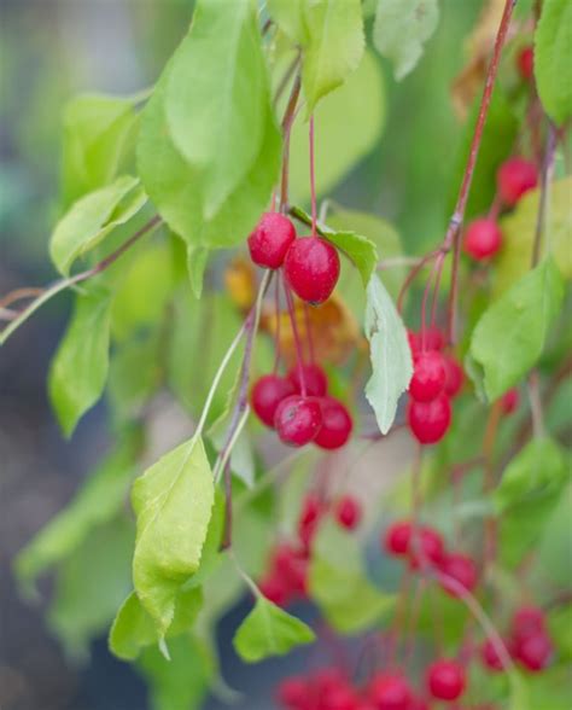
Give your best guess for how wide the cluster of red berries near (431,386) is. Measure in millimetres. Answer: 11
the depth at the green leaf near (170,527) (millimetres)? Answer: 321
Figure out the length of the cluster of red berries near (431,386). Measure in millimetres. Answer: 24
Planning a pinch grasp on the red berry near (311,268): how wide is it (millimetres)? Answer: 10
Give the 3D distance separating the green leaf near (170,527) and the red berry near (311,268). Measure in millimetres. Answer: 55
